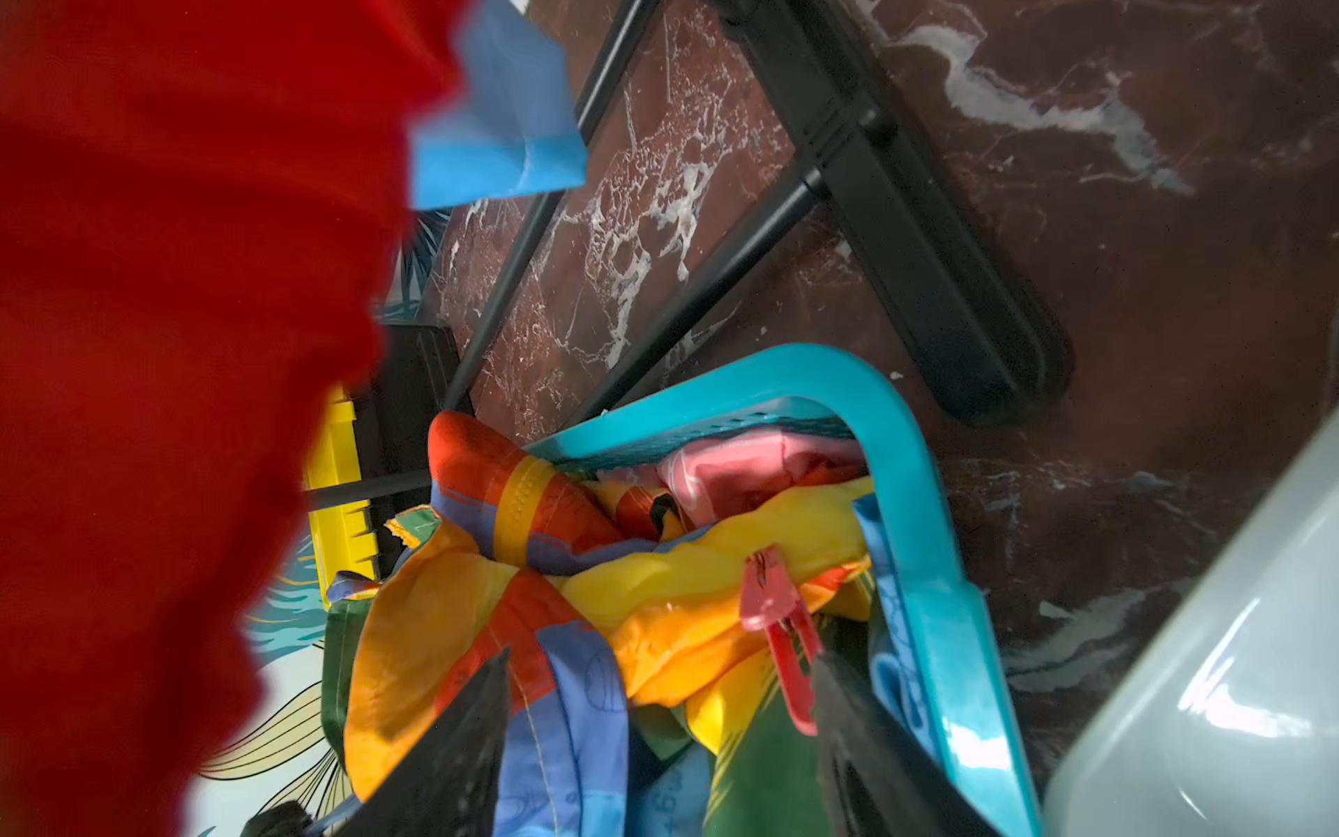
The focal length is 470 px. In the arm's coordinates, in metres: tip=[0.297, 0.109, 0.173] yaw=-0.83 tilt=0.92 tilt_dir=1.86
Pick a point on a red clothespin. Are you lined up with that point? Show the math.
Red clothespin: pixel (778, 623)
Where the gripper would land if lowered straight down: (786, 608)
Offset right in the picture ~ -0.001 m
Offset up in the picture ~ -0.004 m
Picture right, in the arm's axes = (cos(yaw), sin(yaw)) = (cos(-0.83), sin(-0.83)) = (0.675, -0.738)
Picture up, in the arm's axes = (-sin(yaw), cos(yaw)) = (0.738, 0.675)
Move = offset right * picture right + offset up * picture up = -0.001 * (0.675, -0.738) + (-0.004) * (0.738, 0.675) = (-0.004, -0.002) m
Goal = tip + move = (0.297, 0.109) + (-0.004, -0.002) = (0.293, 0.107) m
Length of the move = sqrt((-0.004)**2 + (-0.002)**2) = 0.004 m
Lined up (within 0.02 m)? 0.004 < 0.02, so yes
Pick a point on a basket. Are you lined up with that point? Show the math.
Basket: pixel (905, 448)
Where the gripper would land if lowered straight down: (786, 608)
Offset right in the picture ~ 0.021 m
Offset up in the picture ~ 0.041 m
Picture right, in the arm's axes = (cos(yaw), sin(yaw)) = (cos(-0.83), sin(-0.83)) = (0.675, -0.738)
Picture up, in the arm's axes = (-sin(yaw), cos(yaw)) = (0.738, 0.675)
Move = offset right * picture right + offset up * picture up = 0.021 * (0.675, -0.738) + 0.041 * (0.738, 0.675) = (0.044, 0.012) m
Goal = tip + move = (0.297, 0.109) + (0.044, 0.012) = (0.341, 0.121) m
Length of the move = sqrt(0.044**2 + 0.012**2) = 0.046 m
Lined up (within 0.02 m)? 0.046 >= 0.02, so no
